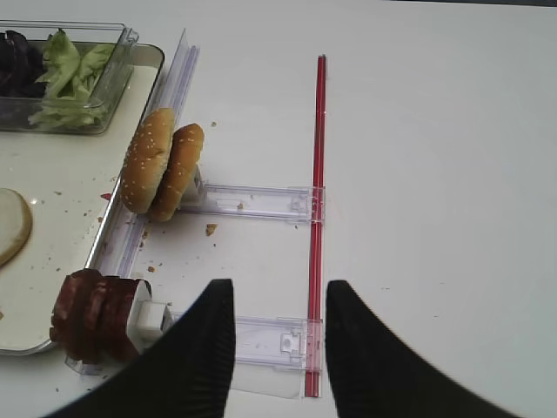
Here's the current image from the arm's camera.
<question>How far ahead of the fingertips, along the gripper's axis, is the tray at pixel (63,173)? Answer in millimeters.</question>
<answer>309 mm forward.</answer>
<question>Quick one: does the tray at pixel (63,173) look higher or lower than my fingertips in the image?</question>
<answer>Higher.</answer>
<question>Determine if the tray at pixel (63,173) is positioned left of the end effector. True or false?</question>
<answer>True</answer>
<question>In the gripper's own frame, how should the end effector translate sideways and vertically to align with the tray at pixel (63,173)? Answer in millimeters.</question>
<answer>216 mm left / 63 mm down.</answer>
